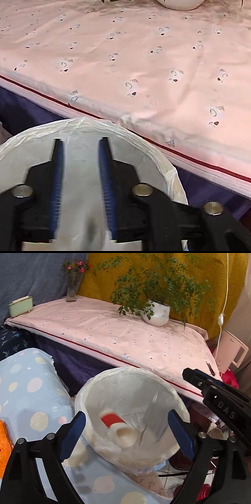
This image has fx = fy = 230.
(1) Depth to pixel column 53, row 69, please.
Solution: 36.2 cm
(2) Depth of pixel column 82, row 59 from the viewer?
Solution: 38.4 cm
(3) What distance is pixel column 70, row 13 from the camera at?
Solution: 56.7 cm
